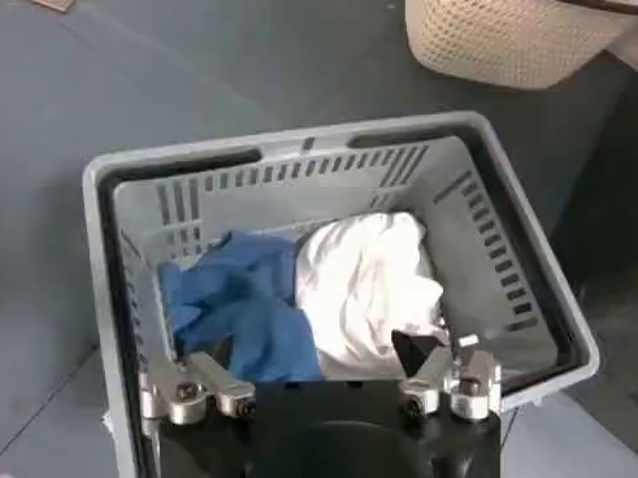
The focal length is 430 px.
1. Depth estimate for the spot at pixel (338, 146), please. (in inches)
about 18.5 inches
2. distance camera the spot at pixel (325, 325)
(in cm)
about 54.8 centimetres
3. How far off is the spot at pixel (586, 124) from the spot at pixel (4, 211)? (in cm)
about 105.6 centimetres
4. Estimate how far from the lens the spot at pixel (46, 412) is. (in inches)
about 18.4 inches
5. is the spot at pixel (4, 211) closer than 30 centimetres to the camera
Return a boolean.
false
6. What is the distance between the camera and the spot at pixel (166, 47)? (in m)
about 0.730 metres
